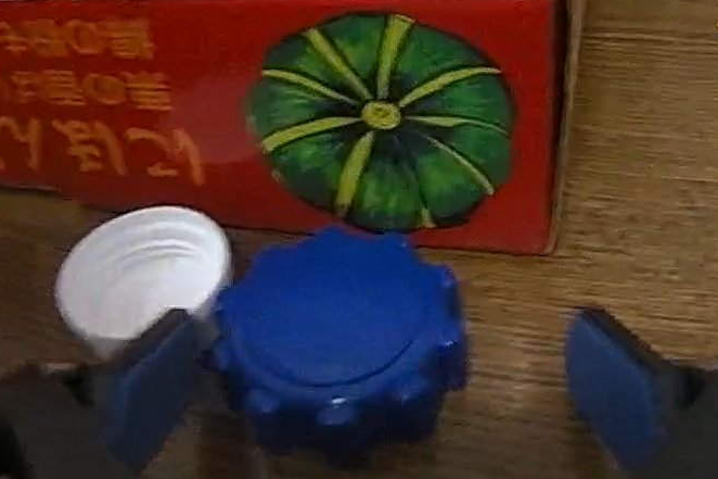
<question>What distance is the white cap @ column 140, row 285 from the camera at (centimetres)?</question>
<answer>17.5 cm</answer>
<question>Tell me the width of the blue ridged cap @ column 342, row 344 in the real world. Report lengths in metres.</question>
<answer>0.048 m</answer>
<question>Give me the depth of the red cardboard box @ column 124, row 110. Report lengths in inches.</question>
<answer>7.3 in</answer>
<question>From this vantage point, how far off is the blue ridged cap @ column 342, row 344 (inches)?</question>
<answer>5.6 in</answer>
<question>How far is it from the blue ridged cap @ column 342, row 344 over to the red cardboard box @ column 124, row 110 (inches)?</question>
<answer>3.2 in</answer>
